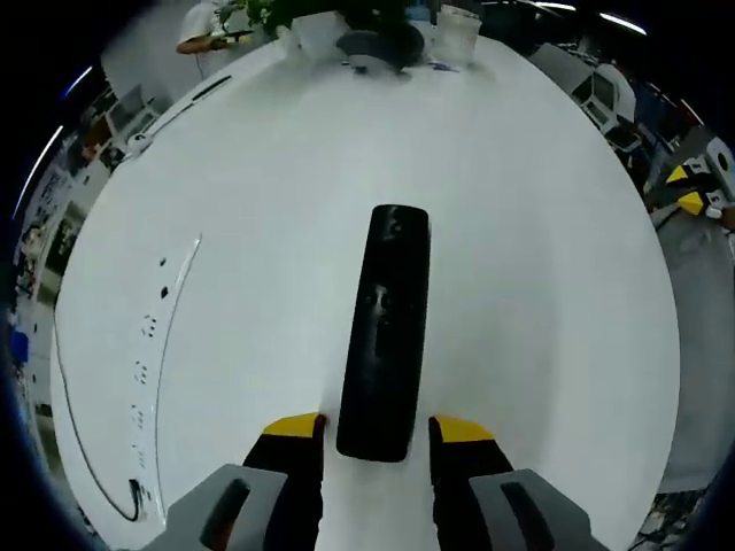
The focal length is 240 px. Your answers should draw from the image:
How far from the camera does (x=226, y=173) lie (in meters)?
0.197

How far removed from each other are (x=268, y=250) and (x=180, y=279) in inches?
3.65

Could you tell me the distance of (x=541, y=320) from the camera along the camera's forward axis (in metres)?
0.150

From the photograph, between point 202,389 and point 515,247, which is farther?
point 515,247

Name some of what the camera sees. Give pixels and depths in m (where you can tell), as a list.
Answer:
- long black remote control (385, 332): 0.133 m
- socket strip (155, 344)
- white table (540, 264): 0.165 m

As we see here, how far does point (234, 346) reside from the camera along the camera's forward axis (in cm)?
14.4

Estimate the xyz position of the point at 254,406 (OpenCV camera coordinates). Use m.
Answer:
(-0.082, 0.074, 0.132)

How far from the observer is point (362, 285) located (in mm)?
144

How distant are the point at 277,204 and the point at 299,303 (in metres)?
0.090

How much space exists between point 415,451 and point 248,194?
24.2 centimetres

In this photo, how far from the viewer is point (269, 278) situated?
6.28 inches

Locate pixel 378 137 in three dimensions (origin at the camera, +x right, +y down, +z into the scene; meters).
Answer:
(-0.002, -0.157, 0.207)

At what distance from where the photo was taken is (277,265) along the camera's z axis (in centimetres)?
16.3

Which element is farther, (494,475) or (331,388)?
(331,388)

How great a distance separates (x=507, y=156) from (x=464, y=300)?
179mm

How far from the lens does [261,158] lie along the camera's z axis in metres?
0.201

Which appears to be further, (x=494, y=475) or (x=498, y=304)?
(x=498, y=304)

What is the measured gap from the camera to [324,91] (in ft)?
0.818
